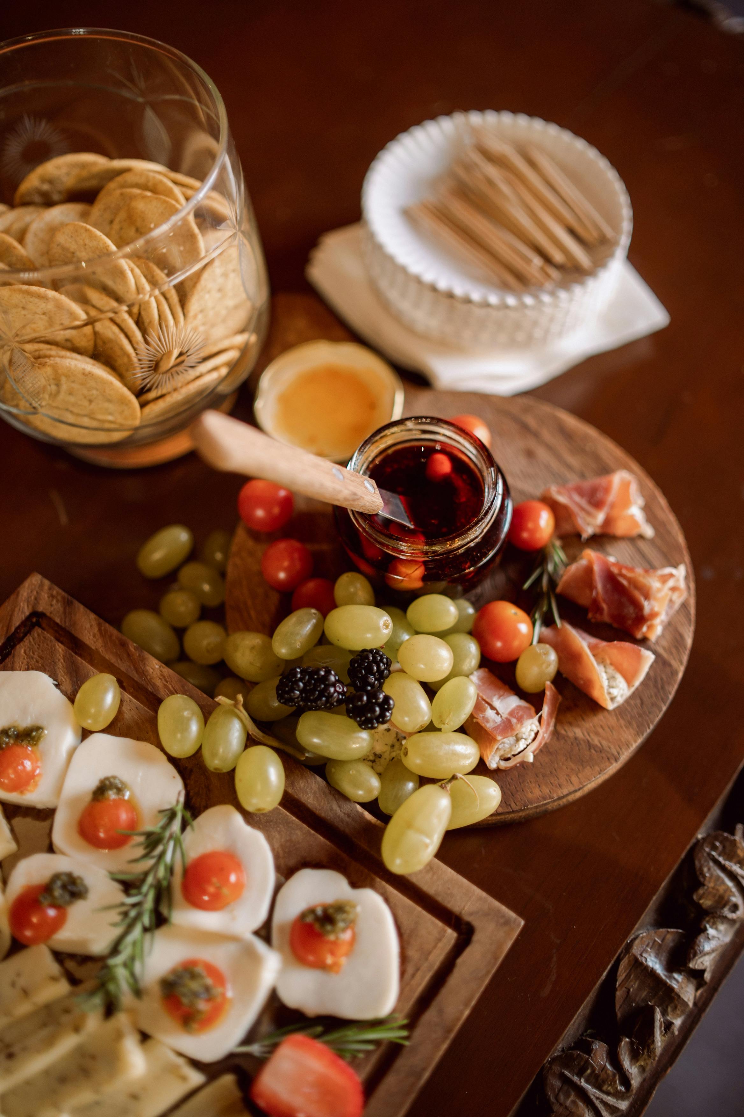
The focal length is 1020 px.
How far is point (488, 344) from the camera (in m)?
0.46
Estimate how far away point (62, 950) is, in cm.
32.9
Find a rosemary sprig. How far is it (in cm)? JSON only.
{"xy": [141, 908], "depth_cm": 32.4}
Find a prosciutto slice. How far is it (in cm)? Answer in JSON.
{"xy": [625, 593], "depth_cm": 39.9}
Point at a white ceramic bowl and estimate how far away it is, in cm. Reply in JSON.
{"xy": [442, 276], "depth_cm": 47.3}
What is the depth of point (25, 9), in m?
0.57
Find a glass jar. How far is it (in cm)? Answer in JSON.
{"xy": [435, 507], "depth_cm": 38.9}
